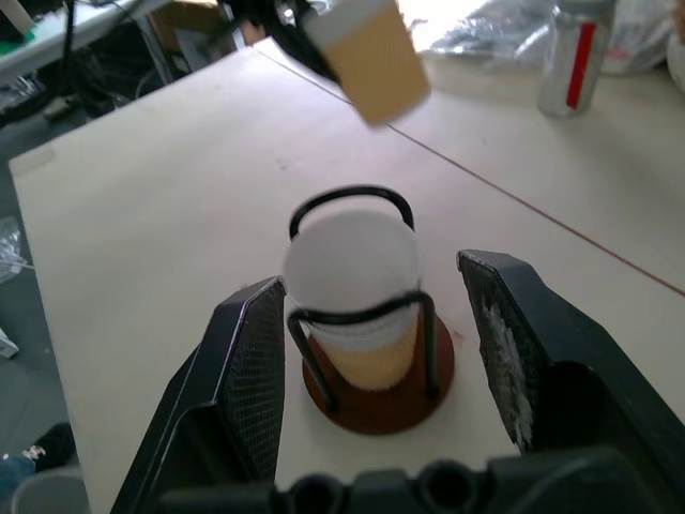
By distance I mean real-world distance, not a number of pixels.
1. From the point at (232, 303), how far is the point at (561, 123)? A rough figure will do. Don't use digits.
Forty-four centimetres.
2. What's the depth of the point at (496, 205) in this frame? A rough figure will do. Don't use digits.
Thirty-six centimetres.
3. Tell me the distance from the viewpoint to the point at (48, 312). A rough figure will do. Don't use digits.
Thirty-eight centimetres.
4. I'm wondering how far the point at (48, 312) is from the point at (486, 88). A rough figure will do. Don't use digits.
Fifty centimetres.
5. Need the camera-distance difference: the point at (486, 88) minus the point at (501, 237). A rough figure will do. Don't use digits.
Fourteen centimetres.
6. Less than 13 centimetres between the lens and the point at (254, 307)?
Yes.
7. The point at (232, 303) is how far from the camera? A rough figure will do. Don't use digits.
Eight centimetres.
